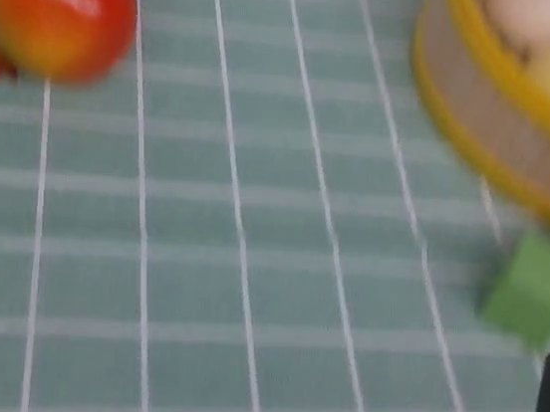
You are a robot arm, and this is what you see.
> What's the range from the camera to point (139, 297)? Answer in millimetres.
The camera is 396 mm from point (139, 297).
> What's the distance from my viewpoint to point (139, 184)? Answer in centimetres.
It's 43.3 cm away.
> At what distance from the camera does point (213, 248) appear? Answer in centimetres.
Somewhere near 42.2 cm.
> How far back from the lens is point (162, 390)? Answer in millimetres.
The camera is 372 mm from point (162, 390).
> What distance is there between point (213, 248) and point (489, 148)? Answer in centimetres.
They're about 16.5 cm apart.
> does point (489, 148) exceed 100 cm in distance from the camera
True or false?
False.
